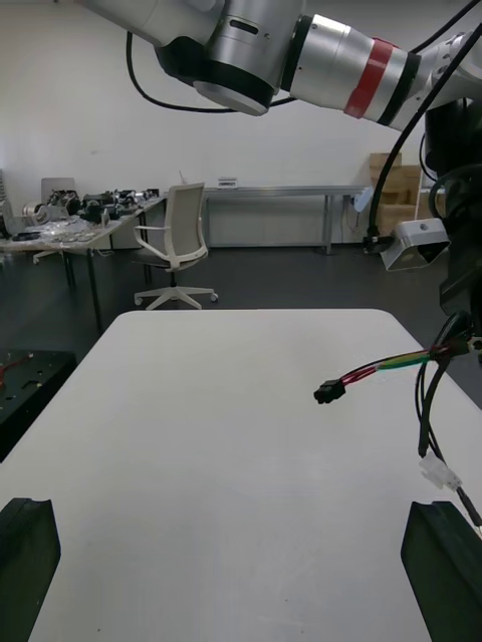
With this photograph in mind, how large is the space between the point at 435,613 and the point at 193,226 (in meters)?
2.99

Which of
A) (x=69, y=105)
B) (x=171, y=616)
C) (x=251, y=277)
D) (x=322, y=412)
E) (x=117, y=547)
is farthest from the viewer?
(x=69, y=105)

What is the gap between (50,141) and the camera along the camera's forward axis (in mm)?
4672

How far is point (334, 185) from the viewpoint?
16.007 ft

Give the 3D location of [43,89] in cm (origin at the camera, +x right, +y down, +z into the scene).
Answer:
(-220.1, -267.5, 448.3)

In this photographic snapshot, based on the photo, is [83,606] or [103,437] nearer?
[83,606]

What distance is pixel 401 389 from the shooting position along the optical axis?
693mm

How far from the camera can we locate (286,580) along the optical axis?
1.251ft

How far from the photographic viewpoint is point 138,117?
4.61 m

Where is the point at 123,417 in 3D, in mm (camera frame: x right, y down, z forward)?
(-182, 155, 639)

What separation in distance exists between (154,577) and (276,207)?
492.1 cm

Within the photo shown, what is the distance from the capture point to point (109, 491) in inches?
19.43

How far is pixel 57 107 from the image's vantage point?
14.938 feet

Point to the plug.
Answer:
(330, 391)

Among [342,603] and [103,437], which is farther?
[103,437]

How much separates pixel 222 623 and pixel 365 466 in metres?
0.26

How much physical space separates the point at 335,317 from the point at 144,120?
4.51 metres

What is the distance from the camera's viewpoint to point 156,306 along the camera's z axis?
312.8 cm
